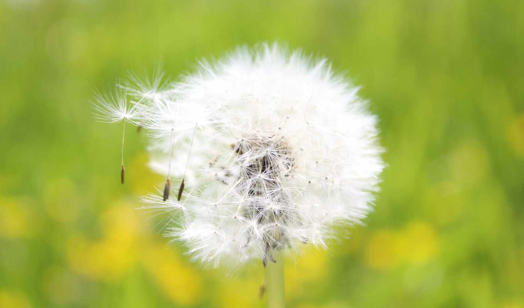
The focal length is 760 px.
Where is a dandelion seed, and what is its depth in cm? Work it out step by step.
Pixel: (115, 114)
Edge pixels: (116, 87), (122, 183)
Size in the image = sqrt((122 - 116)^2 + (183 - 87)^2) = 96 px
Physical size: about 1.7 cm
Depth = focal length * physical size / size in the image = 760 * 1.7 / 96 = 13.5 cm
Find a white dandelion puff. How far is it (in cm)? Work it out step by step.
Pixel: (260, 155)
Edge pixels: (151, 153), (379, 155)
Size in the image = sqrt((379 - 151)^2 + (155 - 153)^2) = 228 px
Physical size: about 4.2 cm
Depth = focal length * physical size / size in the image = 760 * 4.2 / 228 = 14.0 cm
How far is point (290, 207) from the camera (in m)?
0.14
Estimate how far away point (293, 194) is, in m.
0.14
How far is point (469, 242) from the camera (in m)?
0.20
